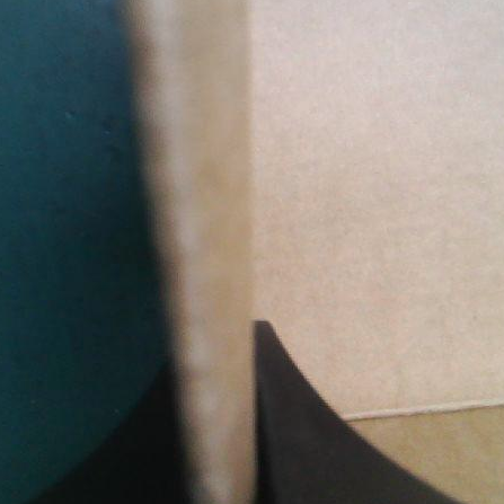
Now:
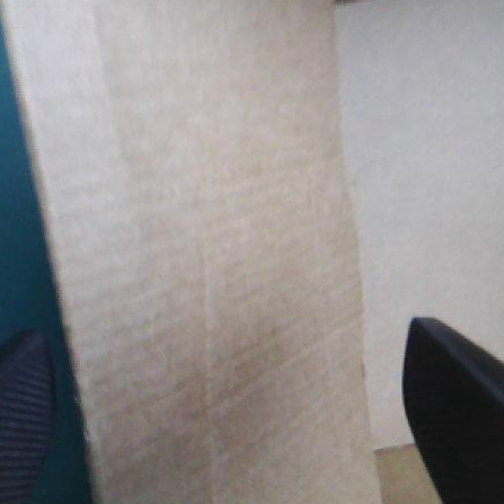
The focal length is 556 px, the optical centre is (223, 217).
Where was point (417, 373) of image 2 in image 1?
on the gripper
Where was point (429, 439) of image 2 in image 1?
on the gripper
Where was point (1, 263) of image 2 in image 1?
out of view
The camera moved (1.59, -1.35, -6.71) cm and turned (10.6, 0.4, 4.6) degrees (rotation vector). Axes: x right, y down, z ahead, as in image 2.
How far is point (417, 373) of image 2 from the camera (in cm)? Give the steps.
Same point in image 1: it moves with the camera, so can't triangulate
Estimated depth ≈ 11.2 cm
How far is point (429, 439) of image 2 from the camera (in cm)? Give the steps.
Same point in image 1: it moves with the camera, so can't triangulate
Estimated depth ≈ 10.8 cm
